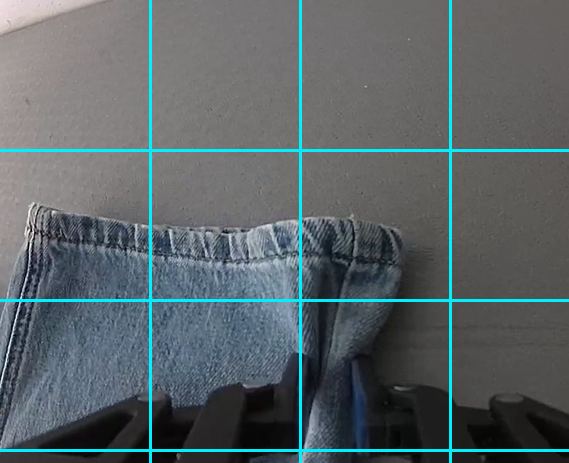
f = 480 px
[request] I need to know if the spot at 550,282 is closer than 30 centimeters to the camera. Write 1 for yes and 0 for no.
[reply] 1
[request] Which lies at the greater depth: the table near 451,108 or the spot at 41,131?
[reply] the spot at 41,131
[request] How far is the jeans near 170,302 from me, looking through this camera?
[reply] roughly 17.4 centimeters
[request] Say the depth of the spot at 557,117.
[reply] roughly 16.0 centimeters
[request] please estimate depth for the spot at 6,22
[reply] roughly 39.3 centimeters
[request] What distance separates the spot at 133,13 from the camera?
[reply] roughly 31.3 centimeters
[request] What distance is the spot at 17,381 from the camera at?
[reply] roughly 18.3 centimeters
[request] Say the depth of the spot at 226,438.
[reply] roughly 7.3 centimeters
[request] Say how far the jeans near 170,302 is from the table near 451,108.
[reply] roughly 13.4 centimeters
